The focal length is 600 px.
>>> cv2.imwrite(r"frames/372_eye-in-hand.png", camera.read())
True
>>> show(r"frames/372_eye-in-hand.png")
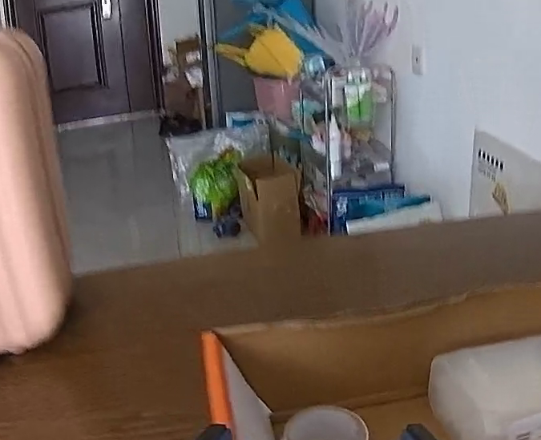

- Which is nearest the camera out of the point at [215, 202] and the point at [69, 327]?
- the point at [69, 327]
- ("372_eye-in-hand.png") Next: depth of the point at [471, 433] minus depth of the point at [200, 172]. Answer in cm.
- roughly -224.0 cm
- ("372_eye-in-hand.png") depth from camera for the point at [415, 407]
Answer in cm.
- roughly 33.4 cm
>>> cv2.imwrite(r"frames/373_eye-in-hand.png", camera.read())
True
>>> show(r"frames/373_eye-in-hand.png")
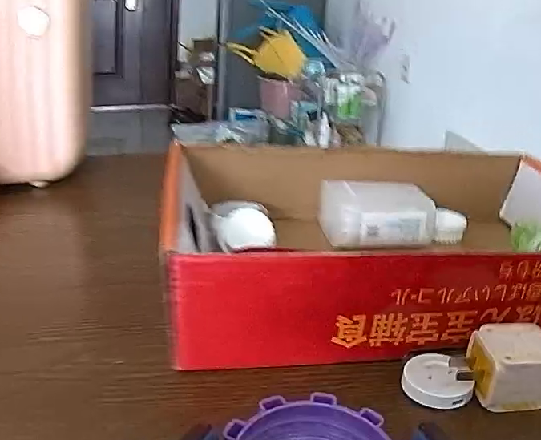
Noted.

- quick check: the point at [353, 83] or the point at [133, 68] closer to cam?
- the point at [353, 83]
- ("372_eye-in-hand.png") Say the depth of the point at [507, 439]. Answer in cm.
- roughly 27.6 cm
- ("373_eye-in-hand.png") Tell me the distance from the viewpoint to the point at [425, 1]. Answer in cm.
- roughly 184.5 cm
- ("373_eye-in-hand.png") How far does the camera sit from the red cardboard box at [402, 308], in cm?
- roughly 31.4 cm
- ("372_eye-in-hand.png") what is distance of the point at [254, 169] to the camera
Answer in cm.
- roughly 243.3 cm
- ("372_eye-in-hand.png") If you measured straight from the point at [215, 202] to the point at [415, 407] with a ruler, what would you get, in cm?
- roughly 217.8 cm
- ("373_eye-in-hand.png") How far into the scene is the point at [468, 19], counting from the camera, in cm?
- roughly 157.7 cm
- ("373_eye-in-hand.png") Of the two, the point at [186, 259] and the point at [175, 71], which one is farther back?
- the point at [175, 71]
